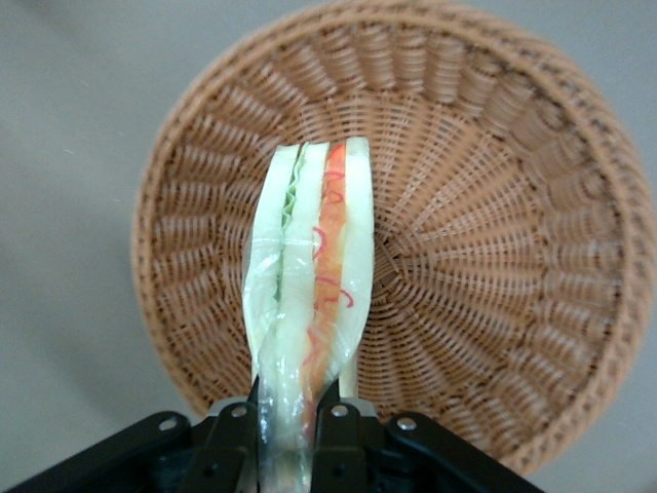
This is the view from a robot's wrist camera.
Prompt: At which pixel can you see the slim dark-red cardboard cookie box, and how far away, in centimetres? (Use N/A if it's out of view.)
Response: N/A

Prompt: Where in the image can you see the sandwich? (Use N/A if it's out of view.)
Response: x=310, y=277

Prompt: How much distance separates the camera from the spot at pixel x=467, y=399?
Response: approx. 26.2 cm

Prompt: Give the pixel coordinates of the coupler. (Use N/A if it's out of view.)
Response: N/A

